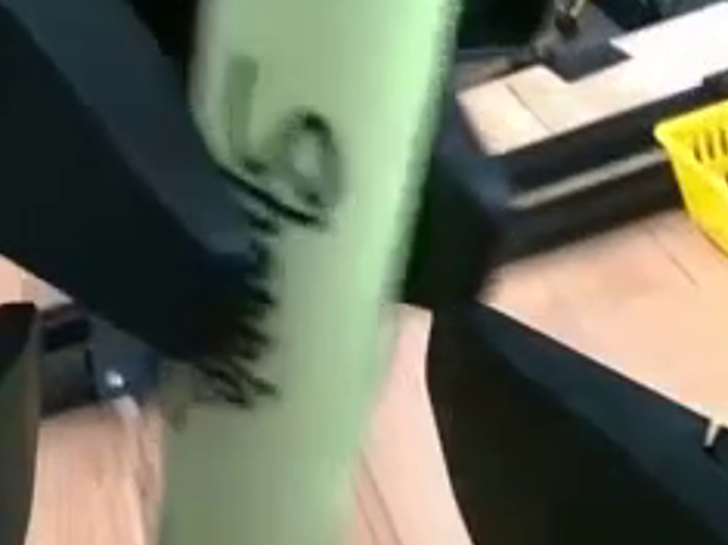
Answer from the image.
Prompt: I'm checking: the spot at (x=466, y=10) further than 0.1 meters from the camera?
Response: Yes

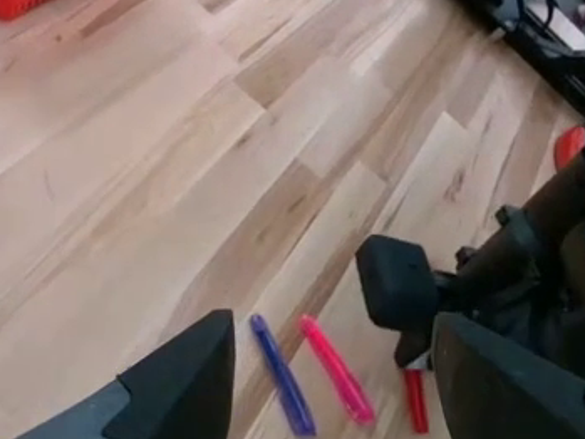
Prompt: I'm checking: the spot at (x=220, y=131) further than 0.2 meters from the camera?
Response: Yes

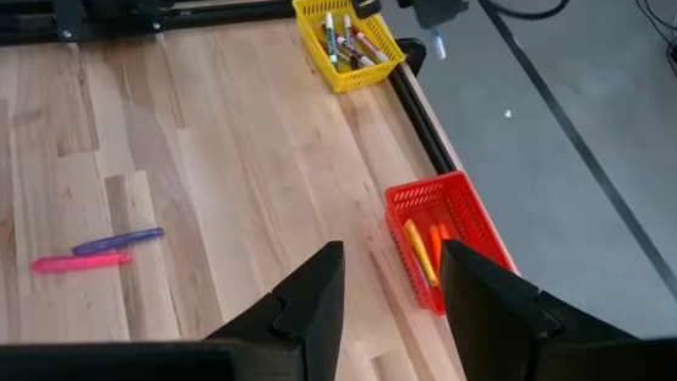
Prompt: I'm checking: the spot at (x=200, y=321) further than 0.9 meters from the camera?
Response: No

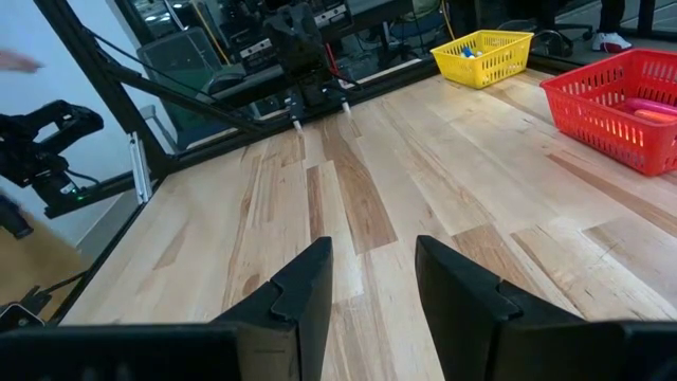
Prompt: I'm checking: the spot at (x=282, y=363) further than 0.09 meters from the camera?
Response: No

